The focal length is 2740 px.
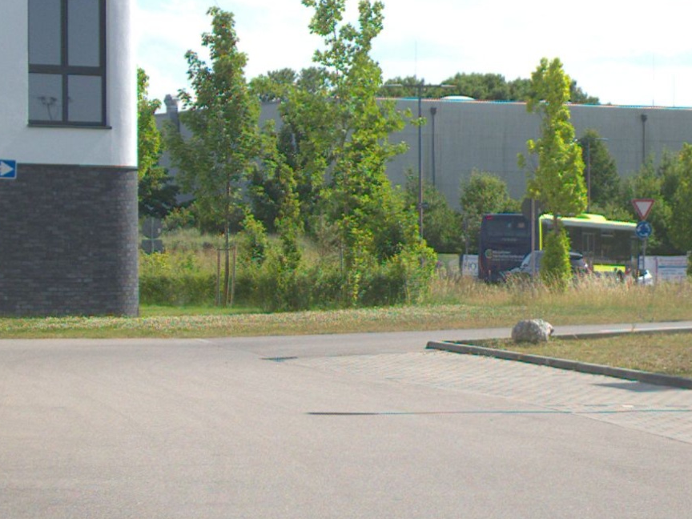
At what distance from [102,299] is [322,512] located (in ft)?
123

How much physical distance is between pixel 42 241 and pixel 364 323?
8.84 meters

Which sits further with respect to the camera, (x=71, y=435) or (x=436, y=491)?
(x=71, y=435)

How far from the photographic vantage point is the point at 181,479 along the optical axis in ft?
52.9

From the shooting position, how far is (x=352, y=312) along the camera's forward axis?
156 feet

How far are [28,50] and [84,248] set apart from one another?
381cm

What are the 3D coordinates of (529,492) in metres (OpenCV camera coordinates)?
(1.05, 1.33, 15.76)

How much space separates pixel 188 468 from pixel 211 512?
8.84 feet

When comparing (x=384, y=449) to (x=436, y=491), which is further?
(x=384, y=449)

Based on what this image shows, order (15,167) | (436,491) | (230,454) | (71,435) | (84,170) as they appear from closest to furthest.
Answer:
(436,491) < (230,454) < (71,435) < (15,167) < (84,170)

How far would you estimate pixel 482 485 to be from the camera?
1615cm

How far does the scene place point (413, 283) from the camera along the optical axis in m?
54.7

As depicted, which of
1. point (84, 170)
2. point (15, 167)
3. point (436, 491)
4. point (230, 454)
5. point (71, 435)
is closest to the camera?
point (436, 491)

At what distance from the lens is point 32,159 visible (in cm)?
4266

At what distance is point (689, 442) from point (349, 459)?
374 centimetres

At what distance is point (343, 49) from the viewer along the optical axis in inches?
2179

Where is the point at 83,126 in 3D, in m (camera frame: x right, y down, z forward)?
(-4.90, -2.48, 51.31)

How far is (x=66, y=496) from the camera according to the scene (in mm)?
15027

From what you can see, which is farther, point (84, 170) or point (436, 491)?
point (84, 170)

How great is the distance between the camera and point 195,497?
49.5 feet

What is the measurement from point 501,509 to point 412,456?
3.81m

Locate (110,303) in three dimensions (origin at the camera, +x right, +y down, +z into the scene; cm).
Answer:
(-442, 81, 5154)

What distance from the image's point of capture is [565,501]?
15.5 metres
